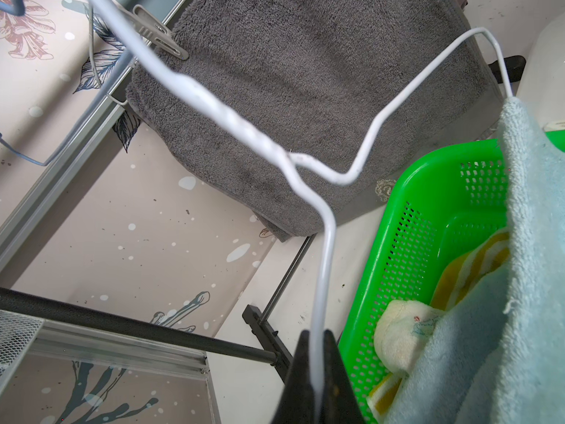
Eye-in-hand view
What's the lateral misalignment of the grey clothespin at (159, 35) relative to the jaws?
16.8 cm to the left
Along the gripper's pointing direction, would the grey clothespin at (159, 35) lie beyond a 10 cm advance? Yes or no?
yes
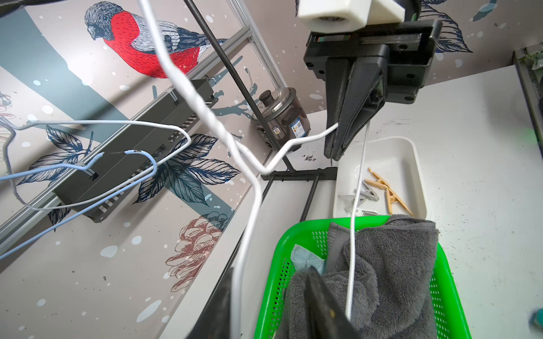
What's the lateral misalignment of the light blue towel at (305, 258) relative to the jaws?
7.2 cm to the right
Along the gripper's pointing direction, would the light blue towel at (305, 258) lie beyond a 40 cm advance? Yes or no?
no
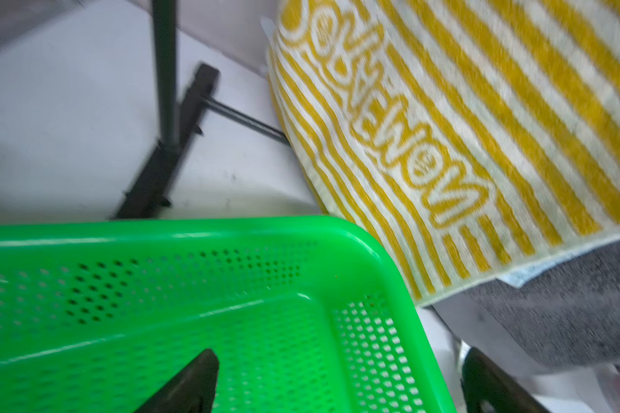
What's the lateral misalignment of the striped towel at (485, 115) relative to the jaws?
10.0 cm to the right
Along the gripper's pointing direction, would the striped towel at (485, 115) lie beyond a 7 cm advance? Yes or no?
yes
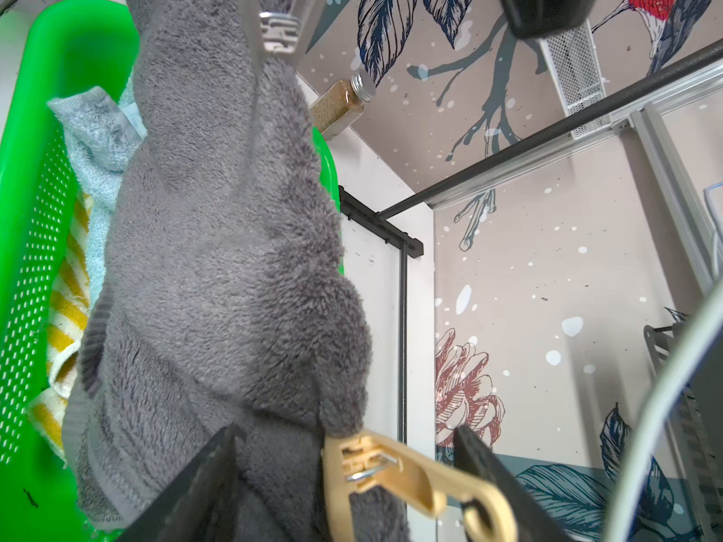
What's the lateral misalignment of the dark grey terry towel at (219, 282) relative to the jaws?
4.5 cm to the left
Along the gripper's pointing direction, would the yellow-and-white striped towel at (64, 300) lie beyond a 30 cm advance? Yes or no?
no
